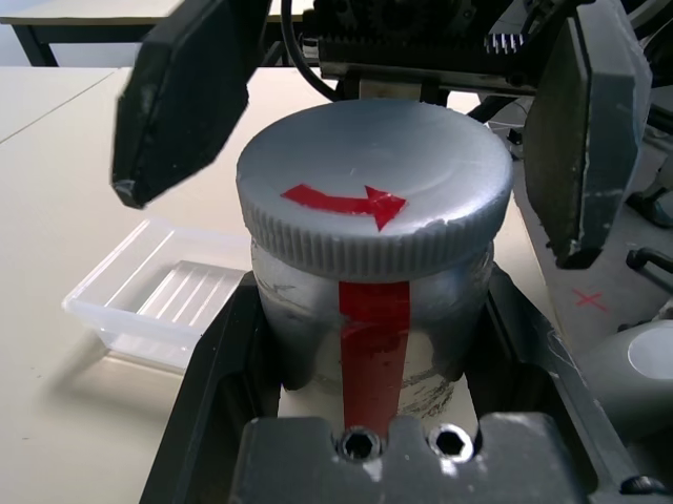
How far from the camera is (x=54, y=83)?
641mm

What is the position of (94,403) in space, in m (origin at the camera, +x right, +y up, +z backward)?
(-0.139, -0.084, -0.230)

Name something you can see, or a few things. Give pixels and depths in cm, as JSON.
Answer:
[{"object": "cap", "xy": [374, 200], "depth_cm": 7.7}, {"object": "box", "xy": [162, 299], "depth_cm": 29.1}]

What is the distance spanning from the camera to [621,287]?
52.06 inches

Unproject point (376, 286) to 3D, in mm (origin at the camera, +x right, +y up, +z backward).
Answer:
(7, -6, -78)

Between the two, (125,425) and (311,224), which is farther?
(125,425)

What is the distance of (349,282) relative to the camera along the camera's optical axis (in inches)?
3.07

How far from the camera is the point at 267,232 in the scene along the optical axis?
0.259ft

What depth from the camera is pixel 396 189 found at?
8.0cm

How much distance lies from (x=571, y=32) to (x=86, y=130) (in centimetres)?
56.6

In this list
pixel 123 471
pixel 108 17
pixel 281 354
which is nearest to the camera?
pixel 281 354

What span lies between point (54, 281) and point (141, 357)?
0.376 feet

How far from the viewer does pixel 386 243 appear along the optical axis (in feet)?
0.231

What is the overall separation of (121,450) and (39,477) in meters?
0.037

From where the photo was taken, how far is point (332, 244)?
0.072 m

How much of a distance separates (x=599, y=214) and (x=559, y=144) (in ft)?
0.076

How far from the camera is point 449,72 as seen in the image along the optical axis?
0.126m

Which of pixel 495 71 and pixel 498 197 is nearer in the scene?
pixel 498 197
